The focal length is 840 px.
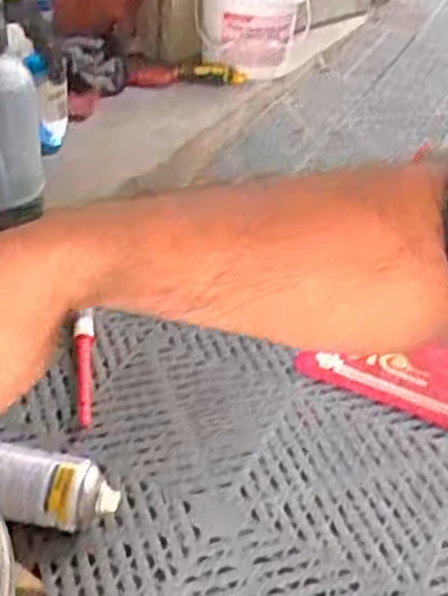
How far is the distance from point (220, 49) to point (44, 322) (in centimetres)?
119.0

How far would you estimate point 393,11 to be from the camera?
1995 millimetres

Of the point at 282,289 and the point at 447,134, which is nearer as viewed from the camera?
the point at 282,289

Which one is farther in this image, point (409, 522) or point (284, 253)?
point (409, 522)

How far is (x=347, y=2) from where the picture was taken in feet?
6.222

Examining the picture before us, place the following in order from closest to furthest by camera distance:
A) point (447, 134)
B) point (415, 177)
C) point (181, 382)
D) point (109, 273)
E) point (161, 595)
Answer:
point (109, 273), point (415, 177), point (161, 595), point (181, 382), point (447, 134)

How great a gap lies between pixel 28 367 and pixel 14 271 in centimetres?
4.5

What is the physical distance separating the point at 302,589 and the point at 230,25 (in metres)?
1.018

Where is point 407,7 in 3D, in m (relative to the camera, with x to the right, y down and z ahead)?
(0.446, -0.707, 2.031)

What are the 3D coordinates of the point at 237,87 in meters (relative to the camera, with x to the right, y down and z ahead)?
(0.024, -0.382, 1.518)

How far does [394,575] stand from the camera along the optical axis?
0.787 meters

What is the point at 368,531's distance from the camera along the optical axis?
0.823 m

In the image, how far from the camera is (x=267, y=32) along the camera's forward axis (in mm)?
1500

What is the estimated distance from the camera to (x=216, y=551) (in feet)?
2.601

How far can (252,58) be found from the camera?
1.513 meters

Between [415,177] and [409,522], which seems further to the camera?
[409,522]

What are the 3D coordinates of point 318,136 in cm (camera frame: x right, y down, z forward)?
(16.8, -28.7, 148.6)

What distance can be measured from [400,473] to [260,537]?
170 mm

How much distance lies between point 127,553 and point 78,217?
0.476 meters

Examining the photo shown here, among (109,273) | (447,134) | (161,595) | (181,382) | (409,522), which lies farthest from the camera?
(447,134)

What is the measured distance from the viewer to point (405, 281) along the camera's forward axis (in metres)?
0.421

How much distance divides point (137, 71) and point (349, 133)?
40.3 centimetres

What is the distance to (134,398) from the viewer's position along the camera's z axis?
0.940 meters
